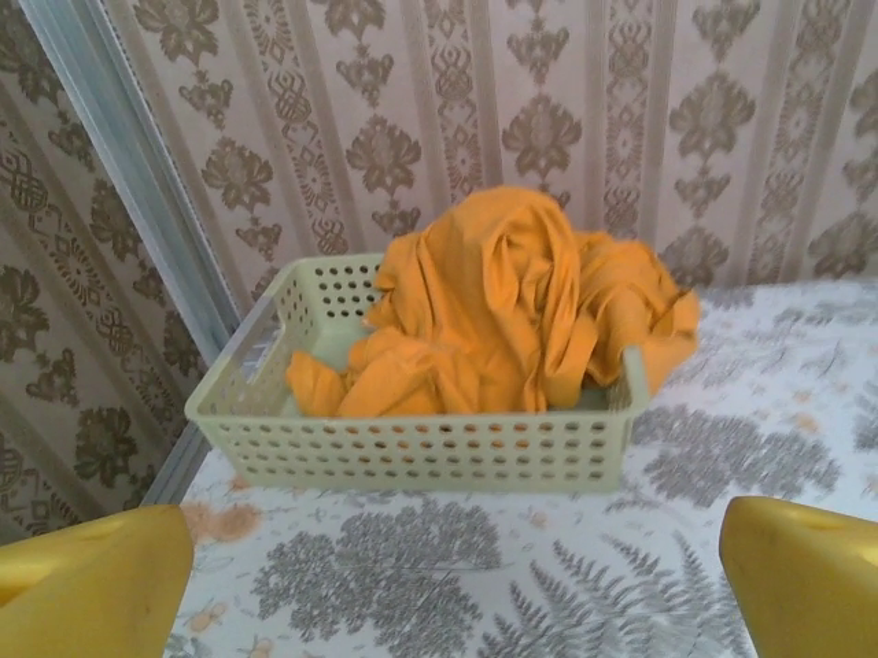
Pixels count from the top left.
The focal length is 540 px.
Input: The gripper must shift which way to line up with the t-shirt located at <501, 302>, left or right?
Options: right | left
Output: right
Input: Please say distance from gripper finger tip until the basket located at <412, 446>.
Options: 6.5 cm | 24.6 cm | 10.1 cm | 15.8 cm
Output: 24.6 cm
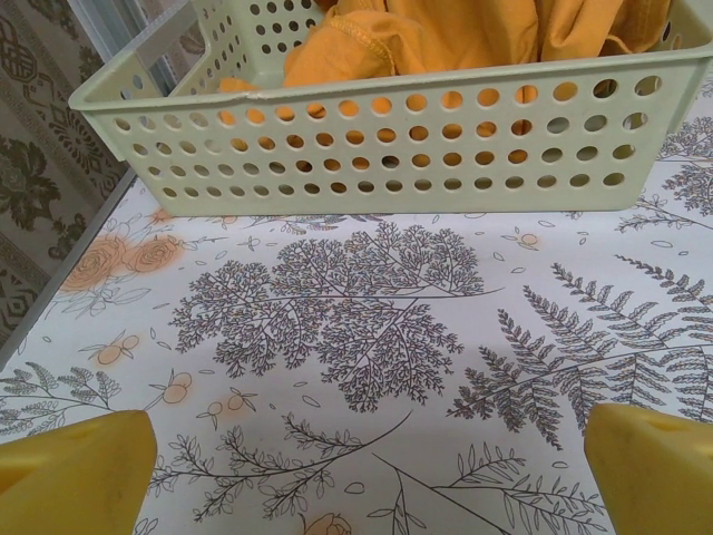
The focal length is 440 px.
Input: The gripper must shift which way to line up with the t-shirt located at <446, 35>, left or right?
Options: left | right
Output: right
